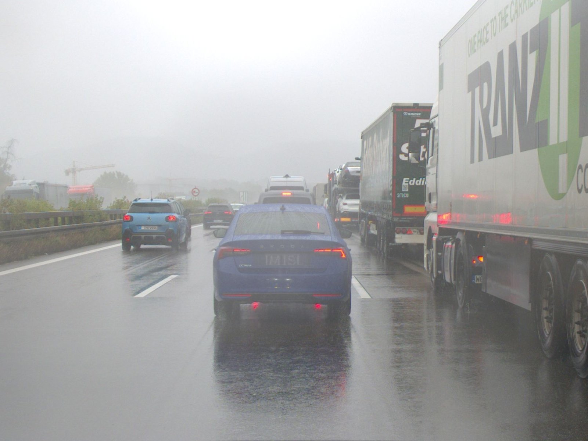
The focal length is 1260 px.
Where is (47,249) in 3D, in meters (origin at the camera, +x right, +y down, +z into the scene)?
(-6.83, 0.81, 34.88)

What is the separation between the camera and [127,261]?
37269 millimetres

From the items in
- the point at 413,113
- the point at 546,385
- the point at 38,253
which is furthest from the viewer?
the point at 38,253

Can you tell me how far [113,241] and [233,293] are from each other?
31.0m

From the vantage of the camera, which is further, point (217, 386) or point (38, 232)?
point (38, 232)

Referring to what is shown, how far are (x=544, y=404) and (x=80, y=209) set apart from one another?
39157 mm

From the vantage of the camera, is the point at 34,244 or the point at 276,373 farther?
the point at 34,244

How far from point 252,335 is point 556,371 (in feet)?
29.3

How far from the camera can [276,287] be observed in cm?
1491

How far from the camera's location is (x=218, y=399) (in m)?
14.8

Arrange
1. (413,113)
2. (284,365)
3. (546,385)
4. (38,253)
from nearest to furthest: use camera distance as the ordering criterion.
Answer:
(546,385), (284,365), (413,113), (38,253)

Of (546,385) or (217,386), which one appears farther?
(217,386)

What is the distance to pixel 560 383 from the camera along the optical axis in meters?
6.47

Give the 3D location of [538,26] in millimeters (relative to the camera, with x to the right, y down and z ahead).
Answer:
(2379, -1874, 12219)

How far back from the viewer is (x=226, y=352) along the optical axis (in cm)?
1495

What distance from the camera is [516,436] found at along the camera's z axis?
247 inches

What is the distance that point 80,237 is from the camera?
39.7 metres

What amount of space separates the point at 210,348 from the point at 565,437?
8966 mm

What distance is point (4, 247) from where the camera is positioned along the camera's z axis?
3027 cm

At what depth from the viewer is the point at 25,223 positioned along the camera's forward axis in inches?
1311

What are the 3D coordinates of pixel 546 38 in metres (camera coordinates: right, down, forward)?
(2.42, -1.73, 12.05)

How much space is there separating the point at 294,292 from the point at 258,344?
75cm

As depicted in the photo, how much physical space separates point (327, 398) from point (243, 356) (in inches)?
44.1
